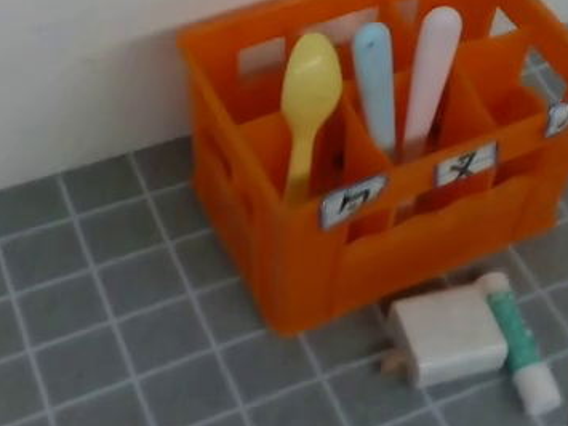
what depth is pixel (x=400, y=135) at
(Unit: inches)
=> I'd estimate 21.7 inches.
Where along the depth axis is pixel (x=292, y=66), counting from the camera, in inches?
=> Roughly 19.6 inches.
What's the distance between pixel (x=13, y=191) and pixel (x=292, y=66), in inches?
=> Around 8.8 inches, point to point.
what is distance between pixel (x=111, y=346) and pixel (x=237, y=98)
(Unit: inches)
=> My estimate is 6.4 inches.
